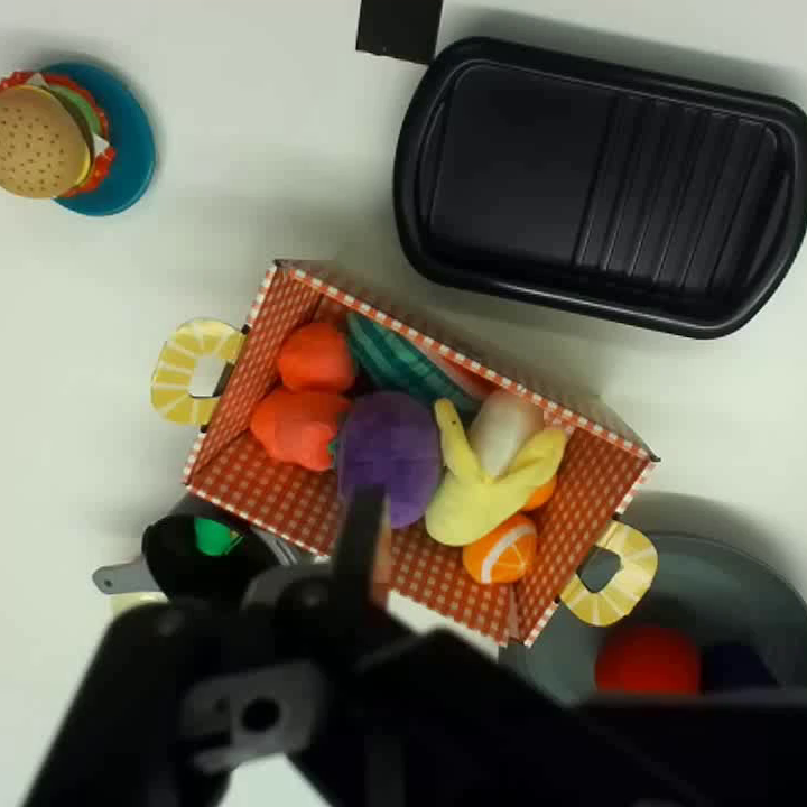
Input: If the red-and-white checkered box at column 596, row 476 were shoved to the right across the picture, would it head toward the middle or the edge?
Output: The edge.
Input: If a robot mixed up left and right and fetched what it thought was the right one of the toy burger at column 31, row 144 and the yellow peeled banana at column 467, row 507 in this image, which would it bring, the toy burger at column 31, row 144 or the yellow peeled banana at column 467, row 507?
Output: The toy burger.
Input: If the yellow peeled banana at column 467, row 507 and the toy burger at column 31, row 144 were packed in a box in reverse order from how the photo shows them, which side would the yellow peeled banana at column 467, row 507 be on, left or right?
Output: Left.
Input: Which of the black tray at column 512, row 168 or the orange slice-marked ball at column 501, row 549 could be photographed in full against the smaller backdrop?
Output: The orange slice-marked ball.
